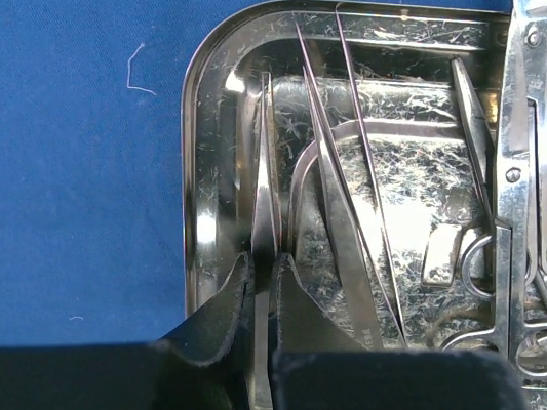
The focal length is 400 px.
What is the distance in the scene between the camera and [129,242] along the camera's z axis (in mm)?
153

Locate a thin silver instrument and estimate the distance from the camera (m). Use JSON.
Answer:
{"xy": [266, 168], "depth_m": 0.137}

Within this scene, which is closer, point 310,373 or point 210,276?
point 310,373

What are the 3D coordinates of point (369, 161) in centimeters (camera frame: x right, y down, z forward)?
(3.3, -1.5, 13.5)

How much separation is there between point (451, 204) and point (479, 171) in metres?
0.015

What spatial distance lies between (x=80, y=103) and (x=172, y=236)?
0.056 meters

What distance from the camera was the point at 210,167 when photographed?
14.0 cm

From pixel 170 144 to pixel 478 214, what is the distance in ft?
0.367

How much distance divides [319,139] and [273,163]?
18 millimetres

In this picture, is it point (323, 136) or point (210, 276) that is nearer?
point (323, 136)

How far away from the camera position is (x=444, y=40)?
120mm

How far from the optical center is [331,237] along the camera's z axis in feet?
0.465

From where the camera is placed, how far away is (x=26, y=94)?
13.8cm

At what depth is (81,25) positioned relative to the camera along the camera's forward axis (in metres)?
0.129

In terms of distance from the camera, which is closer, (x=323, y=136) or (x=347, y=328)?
(x=323, y=136)

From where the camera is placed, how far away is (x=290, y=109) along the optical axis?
0.131 m

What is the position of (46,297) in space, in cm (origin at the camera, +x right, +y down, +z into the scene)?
(-9.0, 3.7, 16.4)

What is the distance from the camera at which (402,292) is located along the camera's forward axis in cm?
15.1
